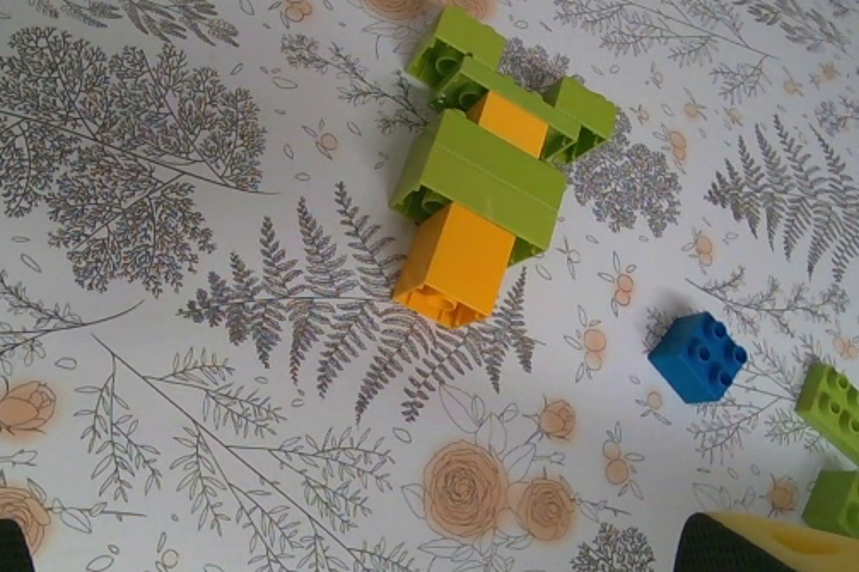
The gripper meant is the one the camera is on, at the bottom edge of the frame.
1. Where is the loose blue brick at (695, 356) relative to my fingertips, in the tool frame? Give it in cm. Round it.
16 centimetres to the right, then 9 centimetres down, then 20 centimetres forward
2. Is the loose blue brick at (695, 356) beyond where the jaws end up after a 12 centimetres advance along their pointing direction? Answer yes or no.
yes
